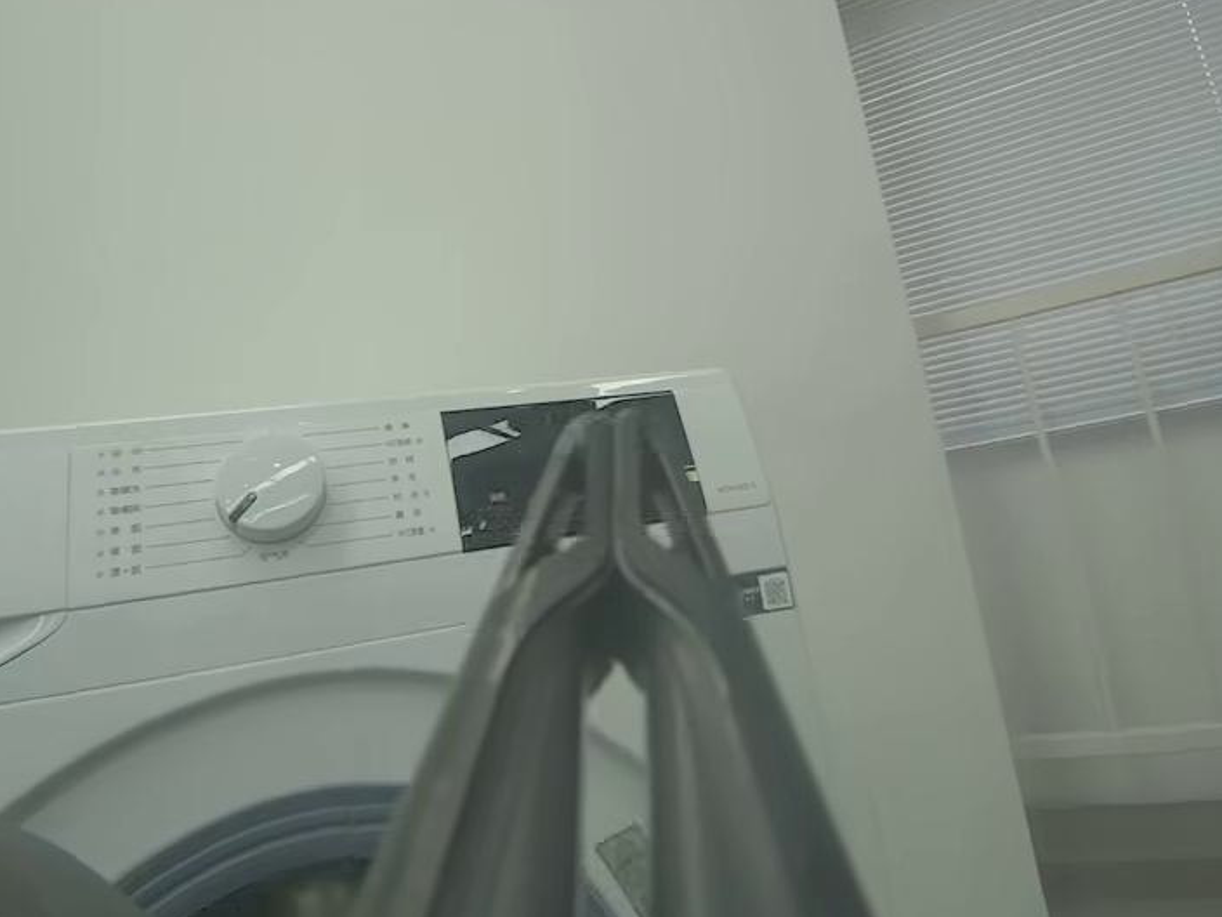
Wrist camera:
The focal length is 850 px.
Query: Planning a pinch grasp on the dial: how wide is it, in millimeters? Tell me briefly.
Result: The breadth of the dial is about 56 millimeters.
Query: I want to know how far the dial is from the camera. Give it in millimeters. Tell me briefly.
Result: The dial is at a depth of 443 millimeters.
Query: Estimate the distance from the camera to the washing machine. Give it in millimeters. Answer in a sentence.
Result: The distance from the camera to the washing machine is 407 millimeters.
